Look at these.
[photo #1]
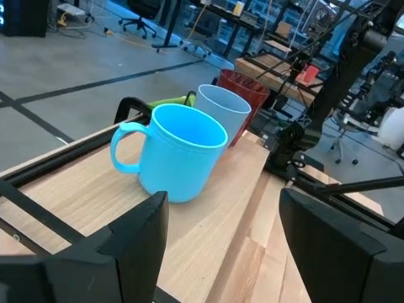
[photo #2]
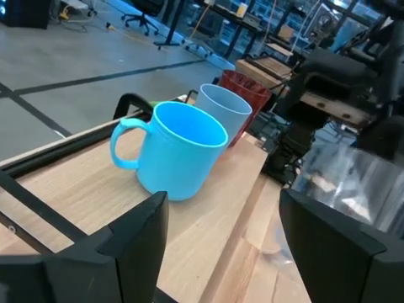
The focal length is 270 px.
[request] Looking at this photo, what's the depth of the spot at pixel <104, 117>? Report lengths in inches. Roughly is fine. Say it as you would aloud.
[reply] ninety-five inches
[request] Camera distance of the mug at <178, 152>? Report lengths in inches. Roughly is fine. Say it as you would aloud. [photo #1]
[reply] eleven inches
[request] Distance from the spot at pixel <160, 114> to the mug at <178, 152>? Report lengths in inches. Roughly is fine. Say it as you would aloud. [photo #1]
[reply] two inches
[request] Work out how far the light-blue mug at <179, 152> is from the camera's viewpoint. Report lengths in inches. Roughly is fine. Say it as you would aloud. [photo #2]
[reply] eleven inches
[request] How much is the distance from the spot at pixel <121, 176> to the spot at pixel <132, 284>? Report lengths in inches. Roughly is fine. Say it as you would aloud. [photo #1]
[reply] eleven inches
